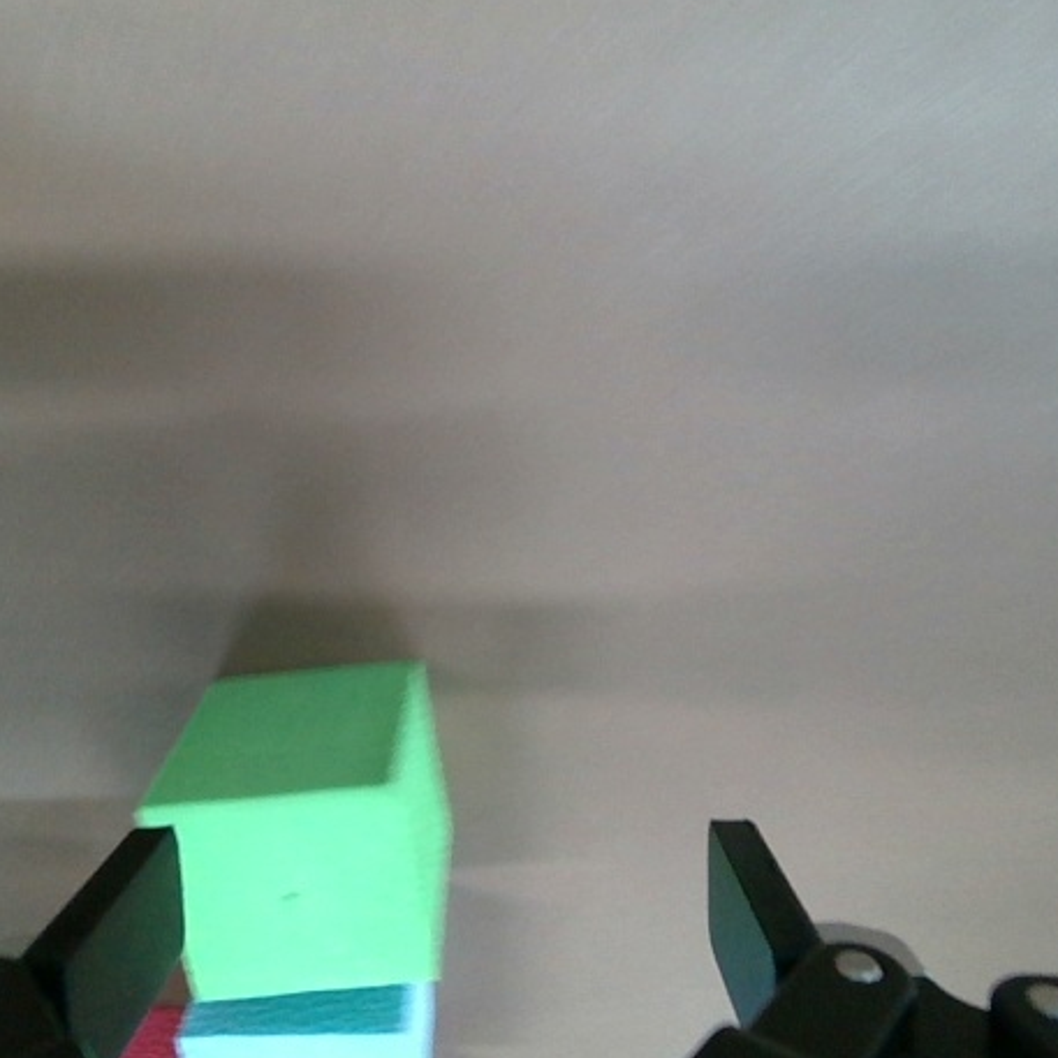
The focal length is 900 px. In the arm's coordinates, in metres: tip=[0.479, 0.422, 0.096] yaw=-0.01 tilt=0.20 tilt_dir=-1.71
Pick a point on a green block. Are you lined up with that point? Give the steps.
Green block: at (316, 846)
Where the gripper would land: (473, 615)
Gap right in the picture: about -0.034 m
Gap up in the picture: about -0.029 m
Picture right, in the arm's axes = (cos(yaw), sin(yaw)) = (cos(-0.01), sin(-0.01)) = (1.000, -0.010)
Picture up, in the arm's axes = (-sin(yaw), cos(yaw)) = (0.010, 1.000)
Move = gap right * picture right + gap up * picture up = -0.034 * (1.000, -0.010) + (-0.029) * (0.010, 1.000) = (-0.034, -0.029) m
Target = tip + move = (0.479, 0.422) + (-0.034, -0.029) = (0.445, 0.393) m
Length of the move = sqrt((-0.034)^2 + (-0.029)^2) = 0.045 m
Lined up (within 0.02 m)? 0.045 >= 0.02, so no
